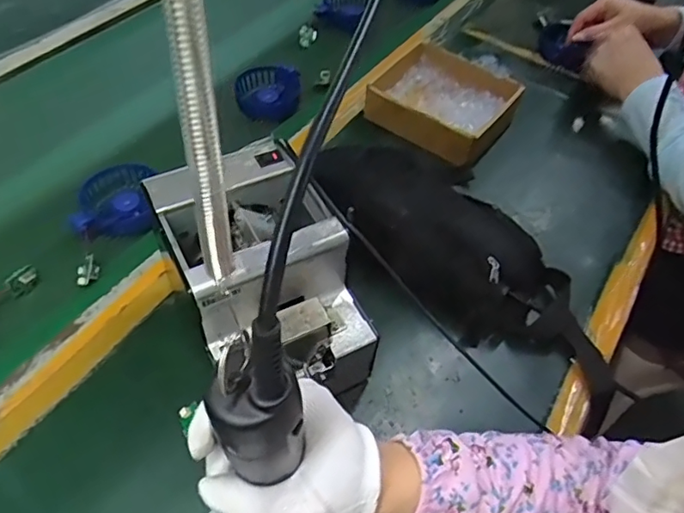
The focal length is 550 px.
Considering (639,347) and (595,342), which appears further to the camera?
(639,347)

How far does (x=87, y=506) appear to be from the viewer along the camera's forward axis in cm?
41.4

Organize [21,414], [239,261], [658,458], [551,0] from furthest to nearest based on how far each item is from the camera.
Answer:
1. [551,0]
2. [21,414]
3. [239,261]
4. [658,458]

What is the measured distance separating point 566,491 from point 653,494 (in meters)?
0.058

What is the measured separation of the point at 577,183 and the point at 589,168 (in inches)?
0.96

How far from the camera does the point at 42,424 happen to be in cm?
44.5

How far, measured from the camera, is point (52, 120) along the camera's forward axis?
662mm

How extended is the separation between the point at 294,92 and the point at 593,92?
352mm

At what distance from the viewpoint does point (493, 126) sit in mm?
591

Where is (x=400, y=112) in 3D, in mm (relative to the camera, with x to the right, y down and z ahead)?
(68, -165, 629)

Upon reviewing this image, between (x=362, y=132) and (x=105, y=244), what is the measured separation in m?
0.311

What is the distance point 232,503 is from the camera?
0.263 m

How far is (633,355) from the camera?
0.843 meters

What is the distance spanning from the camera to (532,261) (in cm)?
52.7

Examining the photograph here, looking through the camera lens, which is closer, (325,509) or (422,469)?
(325,509)

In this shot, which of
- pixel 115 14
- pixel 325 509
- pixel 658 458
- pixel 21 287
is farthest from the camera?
pixel 115 14

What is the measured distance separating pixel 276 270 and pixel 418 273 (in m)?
0.345

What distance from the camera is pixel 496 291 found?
0.496 metres

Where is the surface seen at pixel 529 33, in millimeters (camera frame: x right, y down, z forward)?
(241, -285, 703)

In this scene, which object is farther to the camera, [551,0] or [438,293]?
[551,0]

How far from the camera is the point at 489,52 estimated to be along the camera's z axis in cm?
71.9

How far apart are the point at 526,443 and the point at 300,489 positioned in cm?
18.0

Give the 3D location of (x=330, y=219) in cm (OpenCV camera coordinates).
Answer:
(-0.9, -2.8, 40.8)
